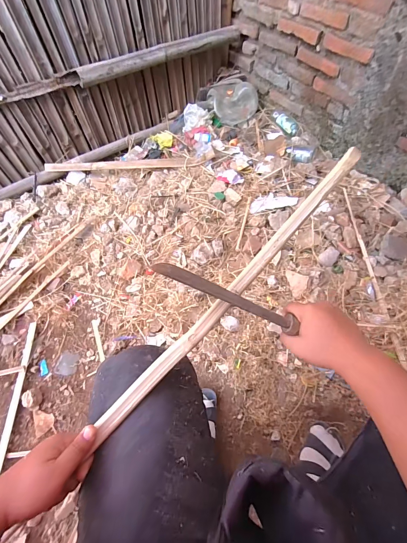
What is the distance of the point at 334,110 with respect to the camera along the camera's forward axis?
113.0cm

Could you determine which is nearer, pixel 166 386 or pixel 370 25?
pixel 166 386

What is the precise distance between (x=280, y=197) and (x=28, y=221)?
39.14 inches

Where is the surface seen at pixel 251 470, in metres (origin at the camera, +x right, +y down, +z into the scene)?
(0.055, 0.227, 0.318)

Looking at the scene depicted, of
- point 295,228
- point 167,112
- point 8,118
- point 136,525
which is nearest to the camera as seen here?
point 136,525

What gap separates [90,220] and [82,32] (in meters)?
0.66

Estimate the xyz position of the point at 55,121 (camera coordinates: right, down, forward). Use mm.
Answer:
(-592, -598, 1114)

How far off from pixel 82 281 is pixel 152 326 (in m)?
0.32

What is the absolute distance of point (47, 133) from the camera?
44.09 inches

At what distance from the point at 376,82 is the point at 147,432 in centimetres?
124.2

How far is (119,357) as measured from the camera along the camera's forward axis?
439 millimetres

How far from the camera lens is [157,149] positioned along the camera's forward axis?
1.32 meters

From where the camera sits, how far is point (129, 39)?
3.596ft

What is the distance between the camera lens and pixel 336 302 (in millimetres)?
841

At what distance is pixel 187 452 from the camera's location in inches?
14.87

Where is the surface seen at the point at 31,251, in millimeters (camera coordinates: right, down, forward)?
(-635, -75, 1030)

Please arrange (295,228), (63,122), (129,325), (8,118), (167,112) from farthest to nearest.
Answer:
1. (167,112)
2. (63,122)
3. (8,118)
4. (129,325)
5. (295,228)

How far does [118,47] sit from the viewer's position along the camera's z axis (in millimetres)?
1088

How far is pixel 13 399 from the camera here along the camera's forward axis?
0.79 meters

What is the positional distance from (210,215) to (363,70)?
728mm

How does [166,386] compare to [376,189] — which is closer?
[166,386]

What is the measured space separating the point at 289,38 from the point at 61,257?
1266 millimetres

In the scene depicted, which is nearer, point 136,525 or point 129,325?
point 136,525
